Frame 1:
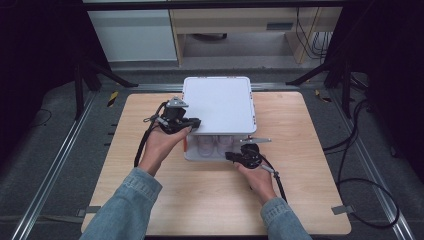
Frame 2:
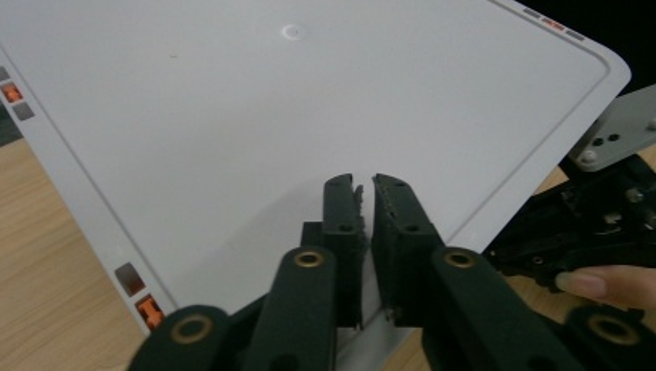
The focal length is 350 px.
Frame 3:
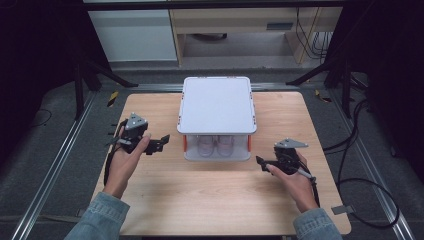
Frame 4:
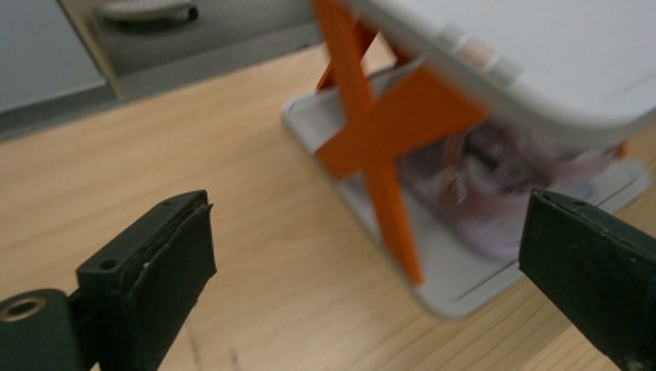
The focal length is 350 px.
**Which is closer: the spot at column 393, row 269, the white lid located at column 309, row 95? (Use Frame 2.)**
Going with the spot at column 393, row 269.

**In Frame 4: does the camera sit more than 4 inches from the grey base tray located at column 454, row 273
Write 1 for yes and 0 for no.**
1

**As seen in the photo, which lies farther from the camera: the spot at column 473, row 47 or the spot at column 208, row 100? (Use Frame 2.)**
My answer is the spot at column 473, row 47.

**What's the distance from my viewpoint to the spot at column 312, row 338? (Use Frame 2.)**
Estimated at 2.0 inches.

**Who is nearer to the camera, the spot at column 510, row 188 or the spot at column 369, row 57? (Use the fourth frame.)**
The spot at column 510, row 188 is closer.

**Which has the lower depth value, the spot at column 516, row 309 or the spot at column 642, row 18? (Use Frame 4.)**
That would be the spot at column 642, row 18.

